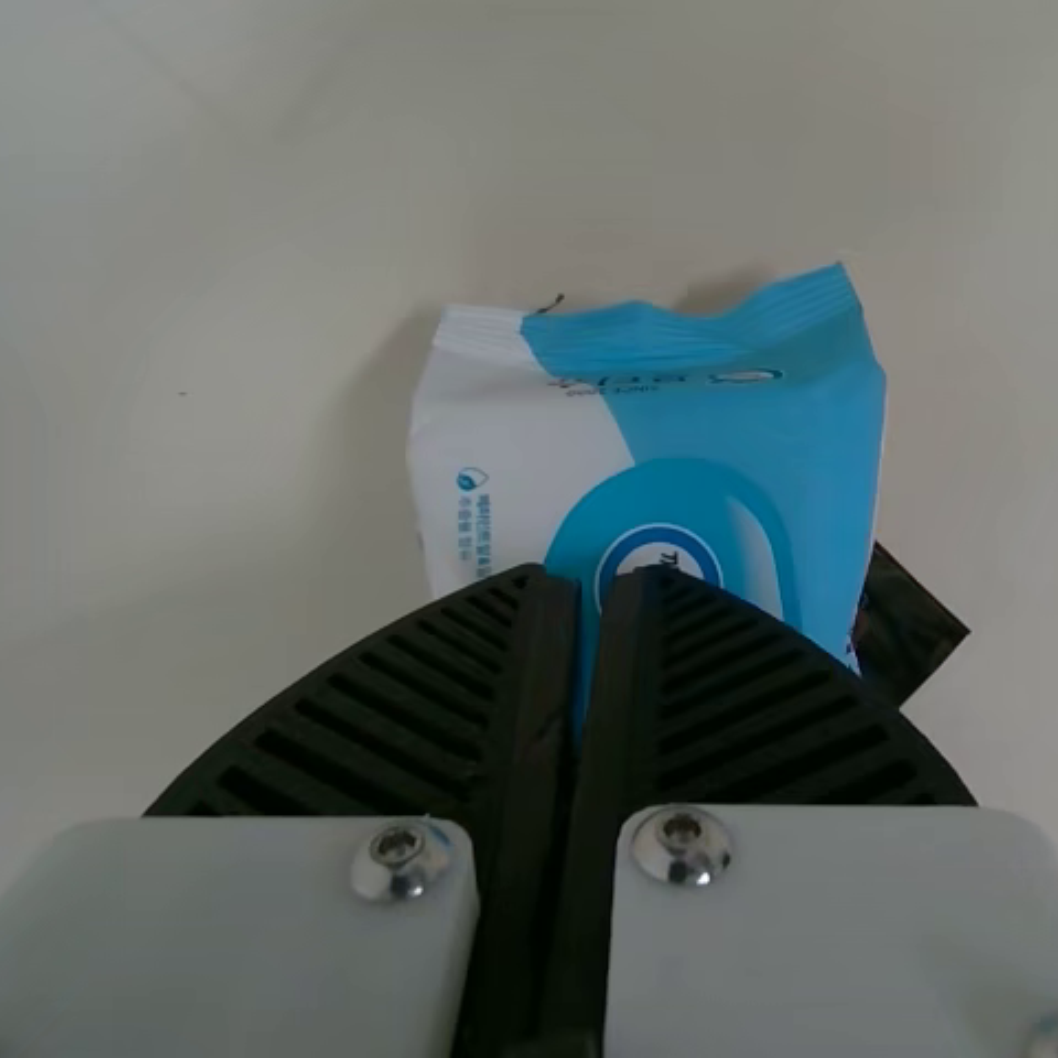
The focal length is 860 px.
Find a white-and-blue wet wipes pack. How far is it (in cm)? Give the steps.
Pixel: (605, 441)
Edges: (412, 486), (879, 463)
Apparent size = √((879 − 412)² + (486 − 463)²) = 468 px
Real size ≈ 7.4 cm
Depth = focal length × real size ÷ apparent size = 860 × 7.4 ÷ 468 = 13.6 cm
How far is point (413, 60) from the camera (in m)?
0.178
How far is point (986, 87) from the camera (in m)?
0.178
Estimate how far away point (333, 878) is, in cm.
6.4
